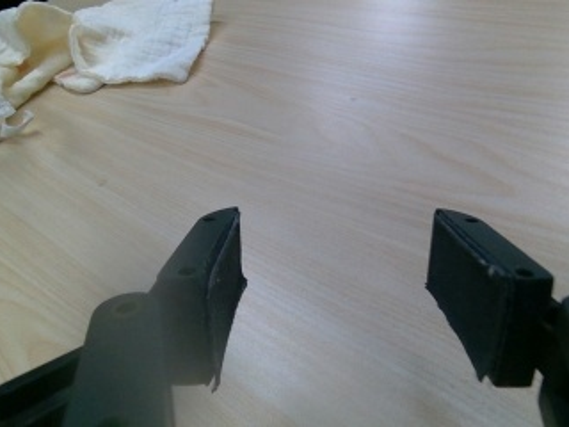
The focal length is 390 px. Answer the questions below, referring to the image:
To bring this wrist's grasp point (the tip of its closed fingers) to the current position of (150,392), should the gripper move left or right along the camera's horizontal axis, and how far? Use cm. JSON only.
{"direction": "left", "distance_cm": 3.1}

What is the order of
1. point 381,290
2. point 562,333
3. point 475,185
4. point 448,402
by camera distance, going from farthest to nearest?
point 475,185 → point 381,290 → point 448,402 → point 562,333

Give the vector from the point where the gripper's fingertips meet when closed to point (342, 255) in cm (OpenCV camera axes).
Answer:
(1.1, 1.2, 5.4)

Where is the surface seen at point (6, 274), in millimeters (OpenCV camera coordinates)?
(-138, 30, 197)

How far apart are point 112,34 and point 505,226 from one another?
392 millimetres

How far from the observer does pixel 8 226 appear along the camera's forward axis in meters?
0.22

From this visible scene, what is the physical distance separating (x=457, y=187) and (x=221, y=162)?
0.13 meters

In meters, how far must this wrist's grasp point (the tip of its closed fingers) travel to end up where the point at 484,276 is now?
0.05

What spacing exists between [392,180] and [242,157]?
86 millimetres

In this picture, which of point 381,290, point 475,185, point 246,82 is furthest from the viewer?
point 246,82

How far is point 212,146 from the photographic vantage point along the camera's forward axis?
0.24 m

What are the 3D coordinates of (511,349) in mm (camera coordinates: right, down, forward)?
(42, 25, 69)

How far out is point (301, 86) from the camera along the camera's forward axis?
26.4 cm

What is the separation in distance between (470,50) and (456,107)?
0.07 meters

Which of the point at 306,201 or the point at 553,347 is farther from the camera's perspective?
the point at 306,201

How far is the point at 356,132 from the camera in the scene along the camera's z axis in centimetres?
22.0

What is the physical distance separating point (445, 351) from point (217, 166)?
5.94 inches

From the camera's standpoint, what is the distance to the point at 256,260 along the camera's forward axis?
0.17 metres

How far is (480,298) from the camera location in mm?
74

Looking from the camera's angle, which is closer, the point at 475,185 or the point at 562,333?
the point at 562,333

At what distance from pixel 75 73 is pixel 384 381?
0.36m

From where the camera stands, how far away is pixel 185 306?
2.73 inches

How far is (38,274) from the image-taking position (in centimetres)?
19.3

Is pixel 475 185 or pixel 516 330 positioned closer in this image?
pixel 516 330

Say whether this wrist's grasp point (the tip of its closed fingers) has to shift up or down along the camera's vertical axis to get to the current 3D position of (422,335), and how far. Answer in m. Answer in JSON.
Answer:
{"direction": "down", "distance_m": 0.037}

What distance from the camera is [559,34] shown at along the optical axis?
24.7 cm

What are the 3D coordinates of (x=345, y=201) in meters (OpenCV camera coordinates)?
(0.030, -0.006, 0.186)
